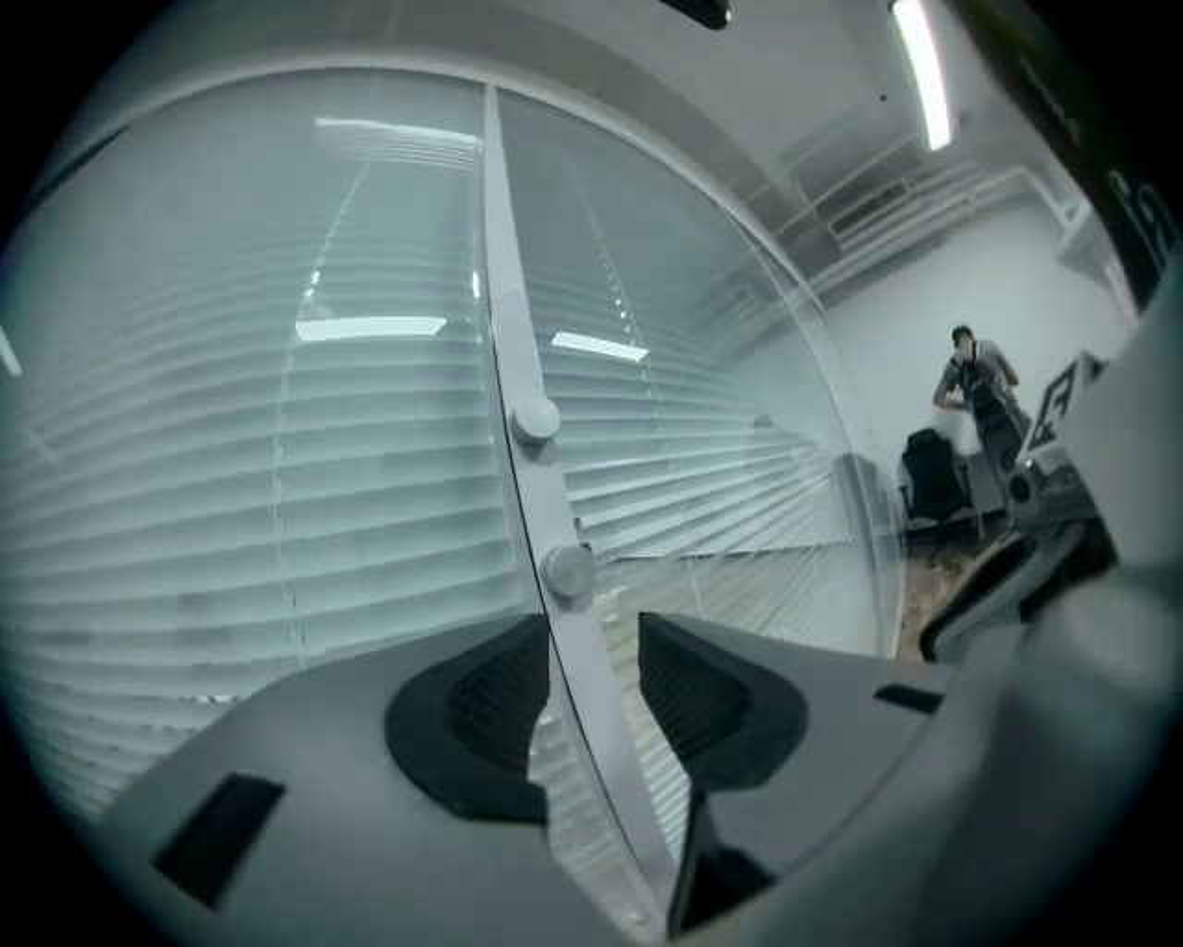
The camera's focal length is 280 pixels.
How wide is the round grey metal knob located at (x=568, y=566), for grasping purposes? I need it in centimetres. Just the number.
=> 3.0
